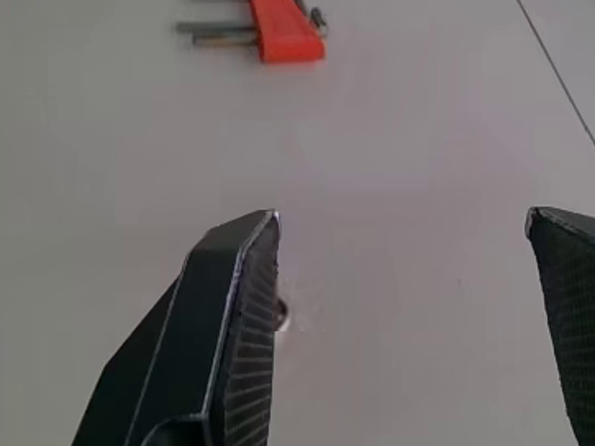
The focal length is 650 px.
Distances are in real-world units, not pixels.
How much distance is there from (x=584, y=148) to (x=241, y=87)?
18.8cm

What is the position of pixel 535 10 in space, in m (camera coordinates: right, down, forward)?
(0.147, -0.132, 0.389)

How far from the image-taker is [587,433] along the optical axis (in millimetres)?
80

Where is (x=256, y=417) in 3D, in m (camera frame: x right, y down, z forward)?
(-0.005, 0.023, 0.076)

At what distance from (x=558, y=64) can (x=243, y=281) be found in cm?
34.8

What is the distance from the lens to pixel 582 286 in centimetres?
8.1

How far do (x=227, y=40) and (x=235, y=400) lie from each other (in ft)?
0.815

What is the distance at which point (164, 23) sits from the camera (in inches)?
11.42

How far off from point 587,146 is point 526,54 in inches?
2.55

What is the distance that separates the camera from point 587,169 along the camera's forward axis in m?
0.333

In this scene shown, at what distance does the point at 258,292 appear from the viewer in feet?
0.271

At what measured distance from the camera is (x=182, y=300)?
0.073 meters

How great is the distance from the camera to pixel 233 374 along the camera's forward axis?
0.068 meters

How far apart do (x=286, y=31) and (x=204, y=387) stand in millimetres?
256

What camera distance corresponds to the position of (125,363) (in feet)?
0.220

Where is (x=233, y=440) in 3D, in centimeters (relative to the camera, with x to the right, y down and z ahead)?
(-0.6, 2.2, 6.6)

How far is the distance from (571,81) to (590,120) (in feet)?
0.092

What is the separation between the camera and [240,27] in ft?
0.979
